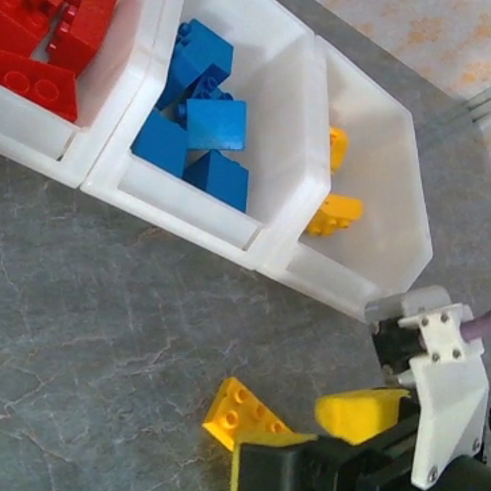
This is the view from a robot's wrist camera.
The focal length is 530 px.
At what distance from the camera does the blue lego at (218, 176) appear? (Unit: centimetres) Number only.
32.5
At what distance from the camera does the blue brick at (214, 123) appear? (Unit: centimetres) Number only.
33.0
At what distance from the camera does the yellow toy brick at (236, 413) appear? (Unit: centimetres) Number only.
29.3
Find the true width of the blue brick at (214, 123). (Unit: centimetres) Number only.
4.0
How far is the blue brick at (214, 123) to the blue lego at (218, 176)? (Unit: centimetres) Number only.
3.4
